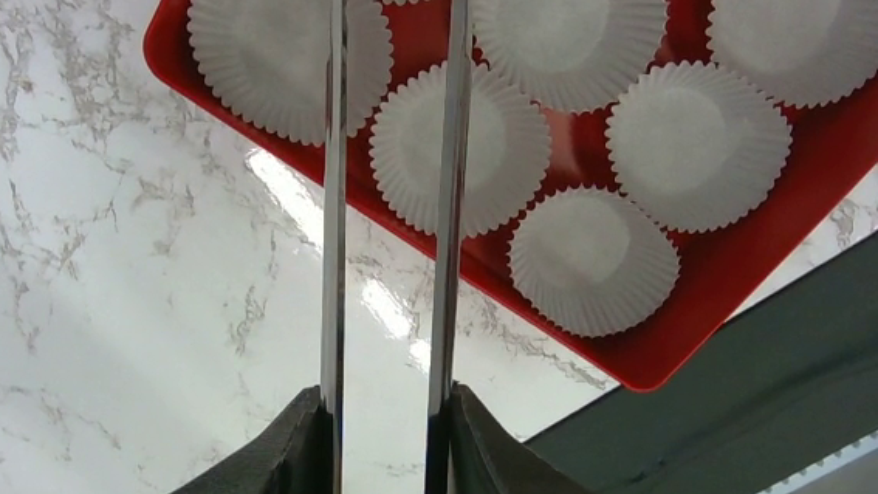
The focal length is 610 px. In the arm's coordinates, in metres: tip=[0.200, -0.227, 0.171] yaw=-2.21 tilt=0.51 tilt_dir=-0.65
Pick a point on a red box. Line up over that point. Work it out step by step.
Red box: at (835, 137)
Spot straight below the gripper: (386, 240)
Offset right in the image ≈ 0.186 m
Offset up in the image ≈ 0.053 m
Image right, in the arm's axes = (cos(yaw), sin(yaw)) = (cos(-2.21), sin(-2.21)) = (-0.597, -0.803)
Image up, in the arm's axes = (-sin(yaw), cos(yaw)) = (0.803, -0.597)
Move = offset right × image right + offset up × image up = 0.186 × (-0.597, -0.803) + 0.053 × (0.803, -0.597) = (-0.068, -0.181) m
Goal = tip + move = (0.200, -0.227) + (-0.068, -0.181) = (0.132, -0.408) m
Distance to move = √((-0.068)² + (-0.181)²) = 0.193 m
Lined up before moving (within 0.02 m)? 0.193 ≥ 0.02, so no
